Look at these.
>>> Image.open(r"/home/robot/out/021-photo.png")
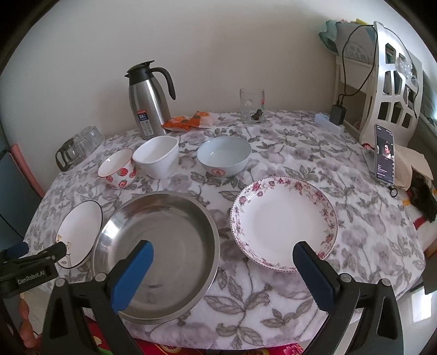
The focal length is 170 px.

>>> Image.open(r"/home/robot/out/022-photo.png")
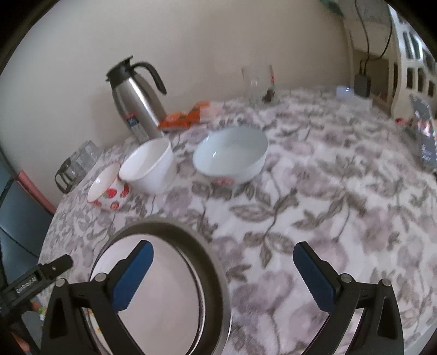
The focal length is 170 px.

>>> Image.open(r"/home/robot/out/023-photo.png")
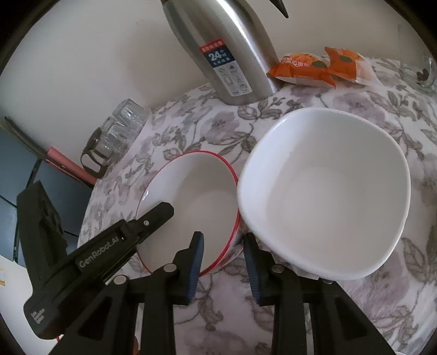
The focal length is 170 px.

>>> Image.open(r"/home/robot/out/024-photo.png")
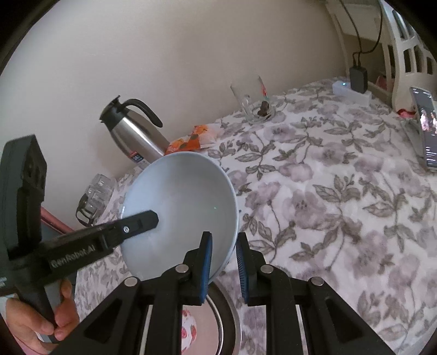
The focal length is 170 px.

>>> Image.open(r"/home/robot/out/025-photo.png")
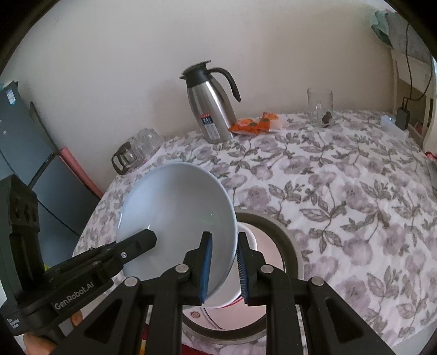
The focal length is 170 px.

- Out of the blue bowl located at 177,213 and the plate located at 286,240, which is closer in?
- The blue bowl.
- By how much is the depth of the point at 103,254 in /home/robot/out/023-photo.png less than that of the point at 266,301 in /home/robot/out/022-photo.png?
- 7.2 centimetres.
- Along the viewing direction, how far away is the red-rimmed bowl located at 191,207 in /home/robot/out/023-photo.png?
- ~17.2 centimetres.
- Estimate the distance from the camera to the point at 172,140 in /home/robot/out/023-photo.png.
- ~30.4 centimetres.
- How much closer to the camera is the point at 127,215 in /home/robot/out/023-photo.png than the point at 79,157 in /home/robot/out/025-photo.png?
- 82.2 centimetres.
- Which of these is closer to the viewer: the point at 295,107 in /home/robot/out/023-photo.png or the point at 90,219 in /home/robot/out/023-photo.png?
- The point at 295,107 in /home/robot/out/023-photo.png.
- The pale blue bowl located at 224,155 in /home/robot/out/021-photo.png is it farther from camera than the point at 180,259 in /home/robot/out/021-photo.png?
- Yes.
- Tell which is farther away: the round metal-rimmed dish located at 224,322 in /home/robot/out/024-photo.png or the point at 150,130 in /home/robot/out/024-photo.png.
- The point at 150,130 in /home/robot/out/024-photo.png.
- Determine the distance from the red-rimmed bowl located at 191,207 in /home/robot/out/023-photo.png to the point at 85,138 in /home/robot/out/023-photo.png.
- ~95.5 centimetres.
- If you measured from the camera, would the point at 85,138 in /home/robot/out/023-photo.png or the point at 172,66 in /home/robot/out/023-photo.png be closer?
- The point at 172,66 in /home/robot/out/023-photo.png.
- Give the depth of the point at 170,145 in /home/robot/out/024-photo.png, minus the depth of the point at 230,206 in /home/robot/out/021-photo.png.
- 17.6 centimetres.
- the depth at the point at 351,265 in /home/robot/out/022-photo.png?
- ~13.4 centimetres.
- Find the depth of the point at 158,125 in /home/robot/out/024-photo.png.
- ~41.5 centimetres.
